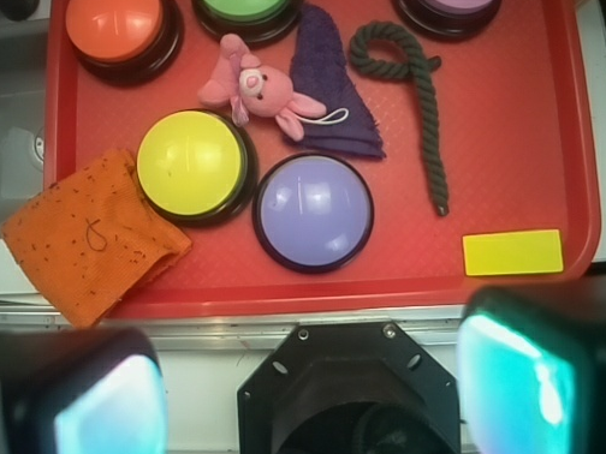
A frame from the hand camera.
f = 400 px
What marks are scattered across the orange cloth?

small dark specks

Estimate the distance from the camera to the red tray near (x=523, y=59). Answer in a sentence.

Relative to the camera, the red tray near (x=523, y=59) sits at a depth of 0.298m.

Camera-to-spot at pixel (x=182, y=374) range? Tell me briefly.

The depth of the spot at pixel (x=182, y=374) is 0.296m.

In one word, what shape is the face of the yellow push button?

Round

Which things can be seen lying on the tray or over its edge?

There are several coloured round buttons, a pink plush toy, a purple cloth, an orange cloth, a dark rope and a yellow block.

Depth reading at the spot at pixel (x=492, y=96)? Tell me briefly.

The spot at pixel (x=492, y=96) is at a depth of 0.297m.

